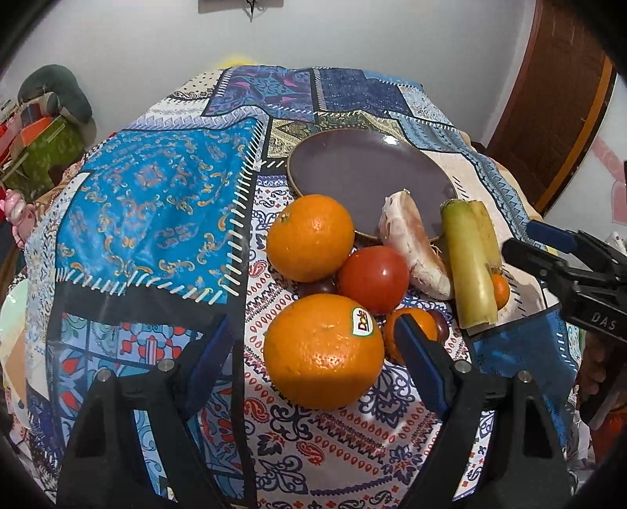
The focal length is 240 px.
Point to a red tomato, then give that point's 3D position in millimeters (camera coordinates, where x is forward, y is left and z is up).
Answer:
(373, 278), at (147, -37, -16)

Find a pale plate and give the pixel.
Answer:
(11,323)

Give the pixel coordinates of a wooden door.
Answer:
(565,102)

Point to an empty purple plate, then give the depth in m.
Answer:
(368, 165), 0.276 m

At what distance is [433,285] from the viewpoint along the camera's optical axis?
0.16m

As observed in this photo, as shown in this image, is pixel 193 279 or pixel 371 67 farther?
pixel 371 67

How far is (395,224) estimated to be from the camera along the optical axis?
166mm

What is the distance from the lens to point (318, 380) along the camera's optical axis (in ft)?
0.33

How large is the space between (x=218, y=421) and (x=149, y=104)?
4.764ft

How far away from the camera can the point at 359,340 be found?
108 millimetres

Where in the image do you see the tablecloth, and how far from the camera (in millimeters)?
(157, 203), 192 millimeters

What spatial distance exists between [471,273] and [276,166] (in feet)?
0.72

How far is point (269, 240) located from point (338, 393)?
0.10 meters

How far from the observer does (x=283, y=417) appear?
113 mm

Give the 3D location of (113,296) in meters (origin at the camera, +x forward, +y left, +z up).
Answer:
(0.150, 0.172, -0.038)

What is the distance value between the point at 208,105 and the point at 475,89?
1.99 m

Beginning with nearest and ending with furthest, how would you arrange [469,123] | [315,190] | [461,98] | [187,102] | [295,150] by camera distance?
[315,190] < [295,150] < [187,102] < [461,98] < [469,123]

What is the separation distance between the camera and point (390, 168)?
27.7 cm

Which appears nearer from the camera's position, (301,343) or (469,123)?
(301,343)

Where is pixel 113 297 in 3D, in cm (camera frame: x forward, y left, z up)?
(15.0, 17.0, -3.8)

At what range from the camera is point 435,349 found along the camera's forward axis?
0.247 feet

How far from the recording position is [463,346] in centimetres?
15.0

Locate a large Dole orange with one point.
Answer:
[322,353]
